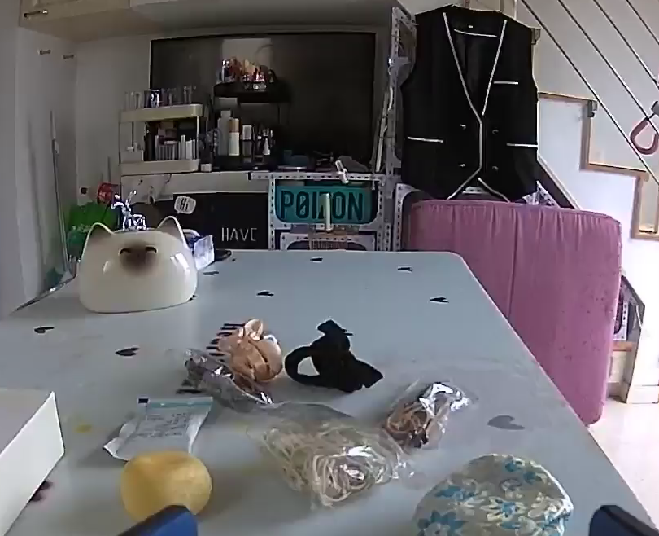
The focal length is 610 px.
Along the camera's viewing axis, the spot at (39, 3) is 199.5 centimetres out.
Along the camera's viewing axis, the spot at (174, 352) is 66.3 centimetres out.
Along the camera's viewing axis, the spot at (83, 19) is 210.1 centimetres out.
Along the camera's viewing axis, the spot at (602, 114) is 203.1 centimetres out.
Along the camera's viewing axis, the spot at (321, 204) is 214.1 centimetres out.
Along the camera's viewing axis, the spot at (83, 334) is 72.8 centimetres out.
